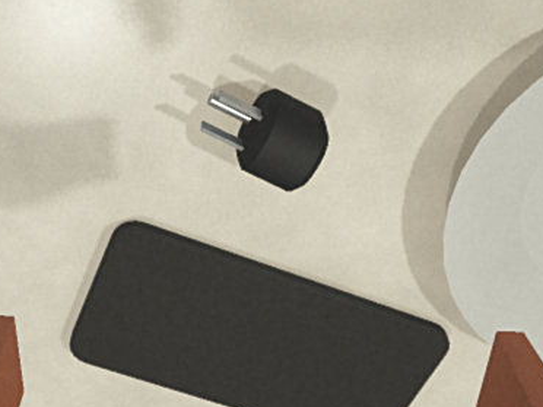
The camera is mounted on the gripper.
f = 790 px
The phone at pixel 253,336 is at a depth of 0.336 meters.
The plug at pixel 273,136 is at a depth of 0.264 meters.
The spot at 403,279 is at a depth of 0.337 meters.
